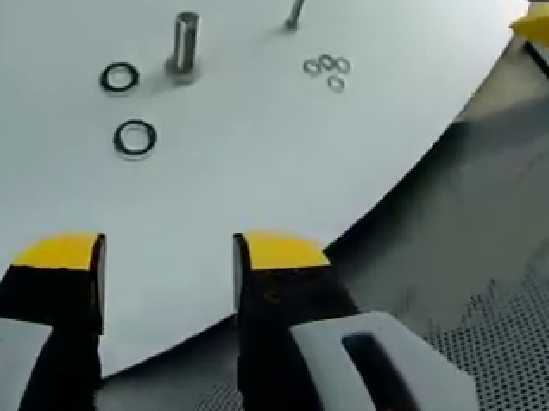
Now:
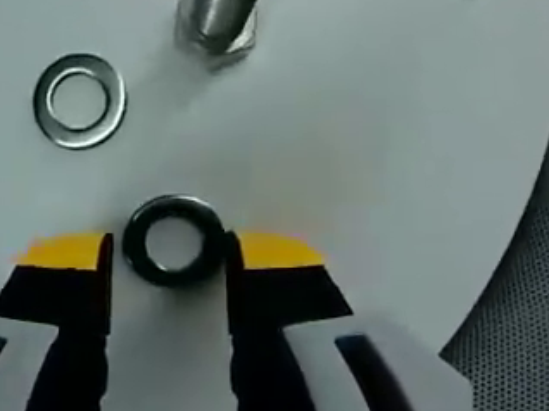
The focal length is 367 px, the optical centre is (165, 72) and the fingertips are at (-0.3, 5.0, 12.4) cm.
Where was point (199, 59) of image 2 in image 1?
[171, 78]
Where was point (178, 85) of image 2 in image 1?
[160, 85]
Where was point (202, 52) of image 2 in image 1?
[173, 75]
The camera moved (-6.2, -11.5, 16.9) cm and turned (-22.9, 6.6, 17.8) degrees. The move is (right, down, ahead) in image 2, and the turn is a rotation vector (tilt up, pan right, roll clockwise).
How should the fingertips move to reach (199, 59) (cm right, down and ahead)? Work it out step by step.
In image 1: (171, 78)
Lens distortion: small
Without the rotation = (171, 78) rotated by (22.9, -6.6, -17.8) degrees = (105, -69)
Shift in y = -69 - 59 = -128 px
Pixels from centre = -69 - 72 = -141 px
Depth = (focal length * move down - pixels from centre * move ahead) / shift = (367 * (-11.5) - (-141) * 16.9) / (-128) = (-4220.5 - (-2382.9)) / (-128) = -1837.6 / (-128) = 14.4 cm
Right of the camera = (x - centre x) * depth / focal length = (199 - 165) * 14.4 / 367 = 1.3 cm
Down from the camera = (y - centre y) * depth / focal length = (59 - 72) * 14.4 / 367 = -0.5 cm
From the fingertips = (right, down, depth) - fingertips = (1.3, -0.5, 14.4) - (-0.3, 5.0, 12.4) = (1.6, -5.5, 2.0) cm
Between the fingers? no
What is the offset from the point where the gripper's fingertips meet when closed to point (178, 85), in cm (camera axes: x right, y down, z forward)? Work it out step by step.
In image 1: (160, 85)
Lens distortion: small
Without the rotation = (160, 85) rotated by (22.9, -6.6, -17.8) degrees = (96, -58)
Shift in y = -58 - 85 = -143 px
Pixels from centre = -58 - 72 = -130 px
Depth = (focal length * move down - pixels from centre * move ahead) / shift = (367 * (-11.5) - (-130) * 16.9) / (-143) = (-4220.5 - (-2197)) / (-143) = -2023.5 / (-143) = 14.2 cm
Right of the camera = (x - centre x) * depth / focal length = (178 - 165) * 14.2 / 367 = 0.5 cm
Down from the camera = (y - centre y) * depth / focal length = (85 - 72) * 14.2 / 367 = 0.5 cm
From the fingertips = (right, down, depth) - fingertips = (0.5, 0.5, 14.2) - (-0.3, 5.0, 12.4) = (0.8, -4.5, 1.8) cm
Between the fingers? no
